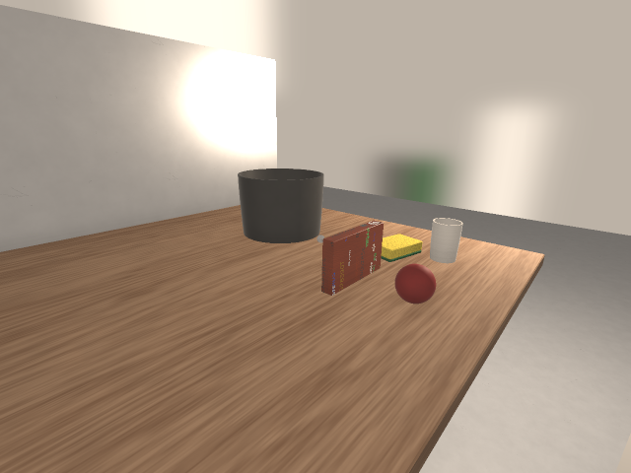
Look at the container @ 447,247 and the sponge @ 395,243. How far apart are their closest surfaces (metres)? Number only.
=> 0.02
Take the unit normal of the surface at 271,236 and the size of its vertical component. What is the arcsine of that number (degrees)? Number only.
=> 4
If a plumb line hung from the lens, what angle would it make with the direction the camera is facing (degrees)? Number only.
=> 72
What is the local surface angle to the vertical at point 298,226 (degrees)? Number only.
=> 4
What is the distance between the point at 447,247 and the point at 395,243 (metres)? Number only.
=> 0.11
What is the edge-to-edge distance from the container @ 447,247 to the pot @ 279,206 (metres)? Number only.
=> 0.28
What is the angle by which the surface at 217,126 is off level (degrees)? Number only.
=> 90
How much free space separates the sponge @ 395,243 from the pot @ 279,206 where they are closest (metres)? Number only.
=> 0.16
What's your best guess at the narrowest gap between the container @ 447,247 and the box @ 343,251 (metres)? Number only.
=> 0.13
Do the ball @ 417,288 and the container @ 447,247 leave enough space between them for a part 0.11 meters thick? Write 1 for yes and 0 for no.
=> 1
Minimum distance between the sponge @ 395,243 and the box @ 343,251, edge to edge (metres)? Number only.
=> 0.04
